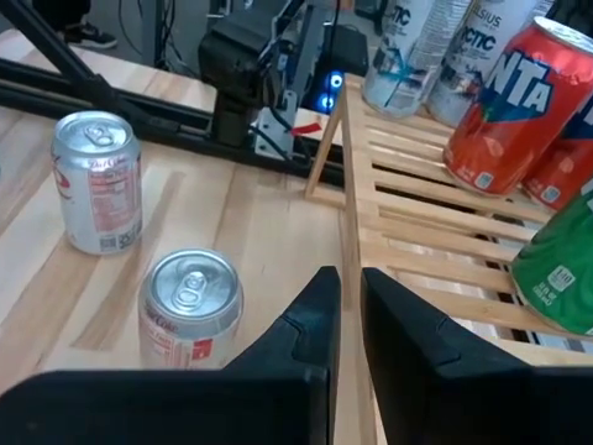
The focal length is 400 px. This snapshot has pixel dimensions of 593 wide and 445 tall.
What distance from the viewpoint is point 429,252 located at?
26.6cm

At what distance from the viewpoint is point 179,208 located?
455 mm

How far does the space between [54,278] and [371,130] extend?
30.4cm

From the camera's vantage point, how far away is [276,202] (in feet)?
1.644

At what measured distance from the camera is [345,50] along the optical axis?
1.869 m

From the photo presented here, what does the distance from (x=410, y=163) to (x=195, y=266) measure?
0.185 metres

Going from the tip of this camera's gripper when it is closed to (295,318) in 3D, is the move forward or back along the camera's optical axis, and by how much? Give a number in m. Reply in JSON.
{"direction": "back", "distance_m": 0.034}

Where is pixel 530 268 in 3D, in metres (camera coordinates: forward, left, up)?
(0.230, -0.139, -0.027)

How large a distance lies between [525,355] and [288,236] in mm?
293

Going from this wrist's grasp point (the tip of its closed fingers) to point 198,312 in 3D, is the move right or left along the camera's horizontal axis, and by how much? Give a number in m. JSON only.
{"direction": "left", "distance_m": 0.074}

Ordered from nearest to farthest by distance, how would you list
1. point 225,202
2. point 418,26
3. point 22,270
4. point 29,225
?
point 418,26
point 22,270
point 29,225
point 225,202

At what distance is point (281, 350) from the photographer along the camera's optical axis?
6.4cm

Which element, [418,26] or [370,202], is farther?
[418,26]

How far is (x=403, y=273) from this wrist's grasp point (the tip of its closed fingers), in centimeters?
14.8

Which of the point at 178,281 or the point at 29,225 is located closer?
the point at 178,281

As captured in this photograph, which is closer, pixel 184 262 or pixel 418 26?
pixel 184 262

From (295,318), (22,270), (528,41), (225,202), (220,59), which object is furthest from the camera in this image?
(225,202)

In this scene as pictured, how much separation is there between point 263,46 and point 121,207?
8.90 inches

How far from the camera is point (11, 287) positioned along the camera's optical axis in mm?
345

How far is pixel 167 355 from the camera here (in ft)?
0.821

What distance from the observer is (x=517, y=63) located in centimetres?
25.3

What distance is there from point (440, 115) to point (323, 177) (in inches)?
7.53

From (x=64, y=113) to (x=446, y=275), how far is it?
48.2 centimetres

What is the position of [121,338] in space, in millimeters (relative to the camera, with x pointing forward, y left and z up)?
(338, 143, -95)

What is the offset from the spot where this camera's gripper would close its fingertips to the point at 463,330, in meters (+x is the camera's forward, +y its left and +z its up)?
(-0.039, -0.013, -0.002)

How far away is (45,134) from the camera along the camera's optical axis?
18.97 inches

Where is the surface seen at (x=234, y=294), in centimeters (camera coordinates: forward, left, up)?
(25.3, 3.8, -4.5)
